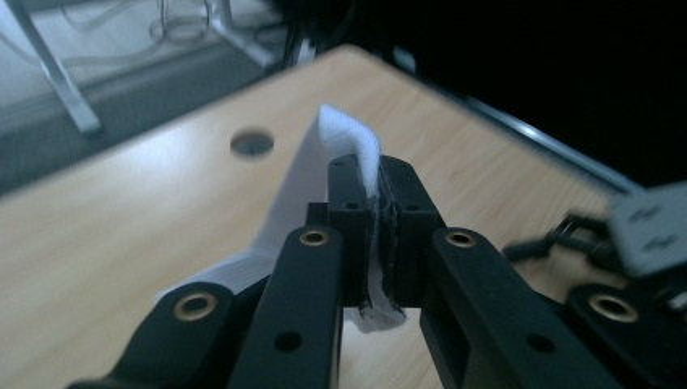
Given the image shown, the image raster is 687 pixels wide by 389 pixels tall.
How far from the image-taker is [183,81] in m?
1.617

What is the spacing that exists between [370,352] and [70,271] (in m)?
0.252

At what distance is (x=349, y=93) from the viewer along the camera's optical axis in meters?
0.477

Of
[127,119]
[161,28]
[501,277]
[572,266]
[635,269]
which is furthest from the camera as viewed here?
[161,28]

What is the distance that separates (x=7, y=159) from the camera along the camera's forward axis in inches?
48.98

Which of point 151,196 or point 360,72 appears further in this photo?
point 360,72

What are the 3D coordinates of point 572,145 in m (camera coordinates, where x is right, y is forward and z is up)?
(0.577, 0.881, 0.126)

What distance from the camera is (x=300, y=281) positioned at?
63 millimetres

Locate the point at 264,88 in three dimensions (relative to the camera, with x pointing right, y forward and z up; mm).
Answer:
(-105, 466, 141)

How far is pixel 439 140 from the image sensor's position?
43.4 cm

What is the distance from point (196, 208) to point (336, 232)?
0.965 feet

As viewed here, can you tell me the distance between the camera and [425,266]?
8.4 centimetres

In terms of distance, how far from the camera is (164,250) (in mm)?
306

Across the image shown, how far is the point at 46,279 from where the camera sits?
28.0 cm

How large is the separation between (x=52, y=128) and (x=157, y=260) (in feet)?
4.833

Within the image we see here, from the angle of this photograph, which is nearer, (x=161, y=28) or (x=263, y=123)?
(x=263, y=123)

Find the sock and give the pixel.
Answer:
[344,145]

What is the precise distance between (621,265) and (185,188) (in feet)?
1.252
